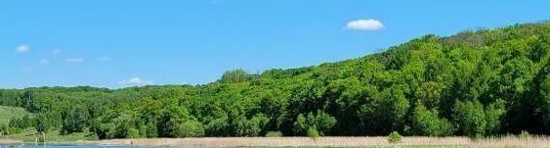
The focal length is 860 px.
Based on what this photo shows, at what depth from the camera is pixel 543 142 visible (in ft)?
160

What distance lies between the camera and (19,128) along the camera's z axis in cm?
6555

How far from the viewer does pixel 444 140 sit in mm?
68122

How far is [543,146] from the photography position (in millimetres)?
47807

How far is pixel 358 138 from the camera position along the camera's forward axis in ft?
225

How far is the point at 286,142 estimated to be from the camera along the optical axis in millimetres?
74860

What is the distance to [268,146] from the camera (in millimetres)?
75248

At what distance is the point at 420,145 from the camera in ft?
214
